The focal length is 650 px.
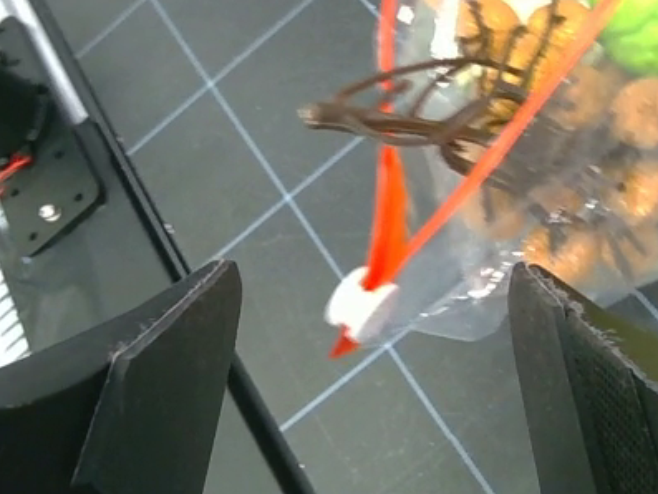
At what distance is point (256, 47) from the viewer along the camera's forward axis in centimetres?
41.2

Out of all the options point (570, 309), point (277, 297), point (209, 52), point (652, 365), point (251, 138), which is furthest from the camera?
point (209, 52)

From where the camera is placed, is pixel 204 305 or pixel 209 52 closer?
pixel 204 305

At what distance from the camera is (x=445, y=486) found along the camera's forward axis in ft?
0.99

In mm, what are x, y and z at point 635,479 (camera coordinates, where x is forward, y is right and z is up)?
(74, 35, -27)

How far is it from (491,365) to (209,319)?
21.0cm

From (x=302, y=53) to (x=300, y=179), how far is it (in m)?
0.08

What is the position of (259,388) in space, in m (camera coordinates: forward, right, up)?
(0.351, -0.036, -0.074)

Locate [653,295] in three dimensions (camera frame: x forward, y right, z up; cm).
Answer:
(28.2, 14.6, -2.2)

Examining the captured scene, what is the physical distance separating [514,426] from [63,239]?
301mm

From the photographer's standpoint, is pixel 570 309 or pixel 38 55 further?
pixel 38 55

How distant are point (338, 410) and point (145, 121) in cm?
23.0

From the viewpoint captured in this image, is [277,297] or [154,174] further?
[154,174]

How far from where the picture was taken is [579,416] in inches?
3.73

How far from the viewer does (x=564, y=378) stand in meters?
0.10

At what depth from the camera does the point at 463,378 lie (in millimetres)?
309

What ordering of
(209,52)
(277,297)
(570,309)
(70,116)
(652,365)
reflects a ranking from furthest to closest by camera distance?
(70,116)
(209,52)
(277,297)
(570,309)
(652,365)

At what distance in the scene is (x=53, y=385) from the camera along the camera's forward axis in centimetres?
7.6

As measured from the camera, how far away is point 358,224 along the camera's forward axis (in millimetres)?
351

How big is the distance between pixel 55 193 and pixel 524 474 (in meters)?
0.33

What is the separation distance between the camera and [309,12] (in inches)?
15.82

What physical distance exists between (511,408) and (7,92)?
14.20 inches

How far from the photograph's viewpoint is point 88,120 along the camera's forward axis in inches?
17.71
